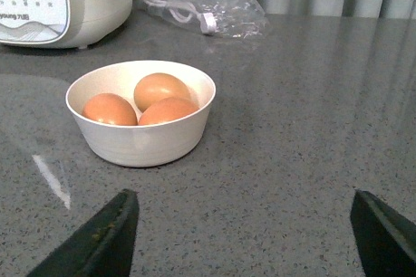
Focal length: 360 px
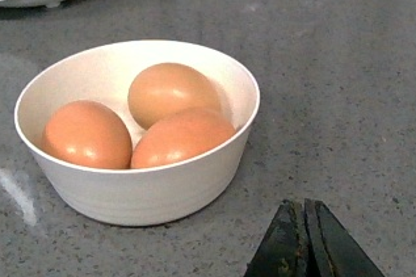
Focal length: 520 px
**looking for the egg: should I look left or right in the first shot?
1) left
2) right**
1

